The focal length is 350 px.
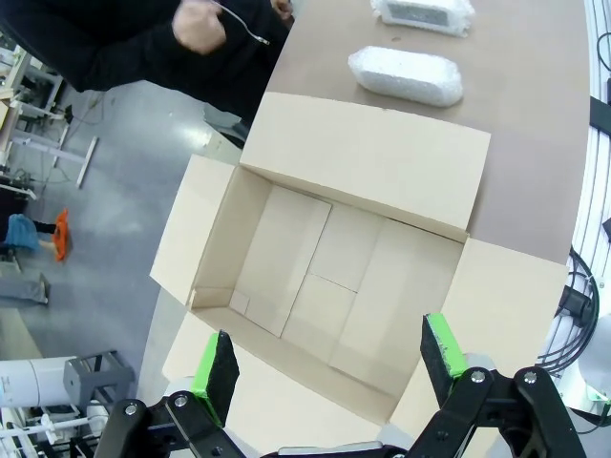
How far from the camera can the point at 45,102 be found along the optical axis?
340.5cm

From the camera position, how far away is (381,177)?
41.5cm

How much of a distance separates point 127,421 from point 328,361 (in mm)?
468

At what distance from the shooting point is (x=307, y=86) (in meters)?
0.613

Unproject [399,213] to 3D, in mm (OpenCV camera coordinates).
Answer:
(124, -26, 436)

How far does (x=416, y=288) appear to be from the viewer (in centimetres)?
47.4

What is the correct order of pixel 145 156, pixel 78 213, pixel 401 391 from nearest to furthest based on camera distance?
1. pixel 401 391
2. pixel 145 156
3. pixel 78 213

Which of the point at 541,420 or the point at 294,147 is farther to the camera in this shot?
the point at 294,147

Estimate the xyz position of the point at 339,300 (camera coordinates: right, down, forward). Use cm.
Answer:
(5.4, 10.3, 52.4)

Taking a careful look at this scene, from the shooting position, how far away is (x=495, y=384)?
8.7cm

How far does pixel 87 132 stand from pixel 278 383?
10.872ft

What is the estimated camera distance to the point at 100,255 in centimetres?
232.8

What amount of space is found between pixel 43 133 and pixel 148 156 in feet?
8.505

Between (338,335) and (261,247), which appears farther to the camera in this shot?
(261,247)

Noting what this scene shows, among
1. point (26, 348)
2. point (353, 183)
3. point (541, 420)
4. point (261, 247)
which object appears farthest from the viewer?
point (26, 348)

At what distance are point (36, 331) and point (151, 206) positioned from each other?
2.427 metres

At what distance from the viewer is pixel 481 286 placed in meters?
0.342

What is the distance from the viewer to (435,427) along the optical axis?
70 mm

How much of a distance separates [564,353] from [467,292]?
30.3 centimetres

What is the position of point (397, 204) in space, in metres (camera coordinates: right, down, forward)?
(0.112, -0.034, 0.402)

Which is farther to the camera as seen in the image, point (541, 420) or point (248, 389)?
point (248, 389)

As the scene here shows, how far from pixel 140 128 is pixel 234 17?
200.8cm

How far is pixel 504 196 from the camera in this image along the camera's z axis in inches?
17.30
